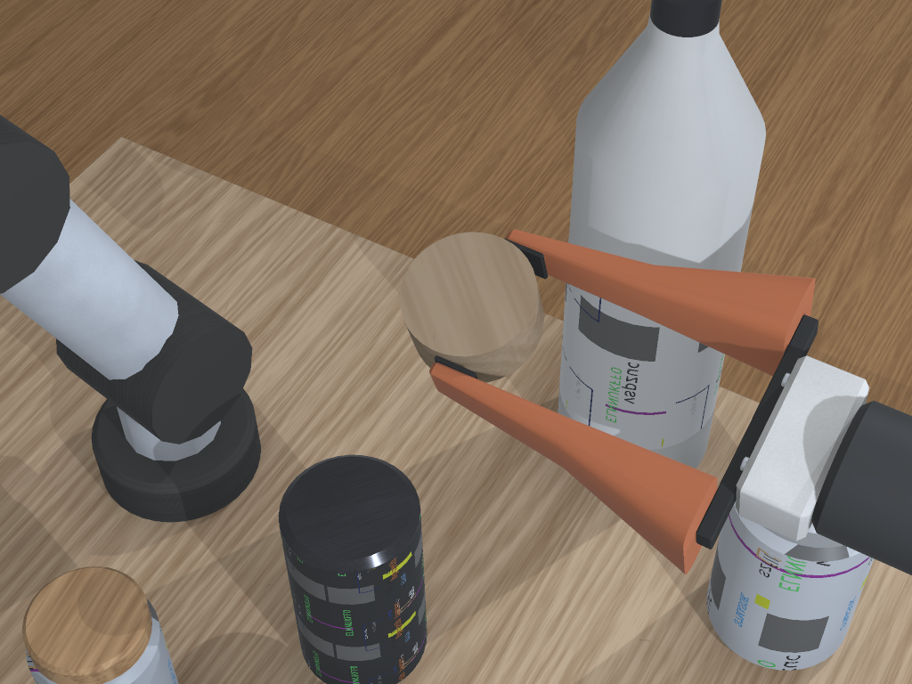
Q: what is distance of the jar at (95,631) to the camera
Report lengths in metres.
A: 0.682
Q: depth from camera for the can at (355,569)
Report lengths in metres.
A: 0.674
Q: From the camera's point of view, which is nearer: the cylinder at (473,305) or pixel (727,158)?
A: cylinder at (473,305)
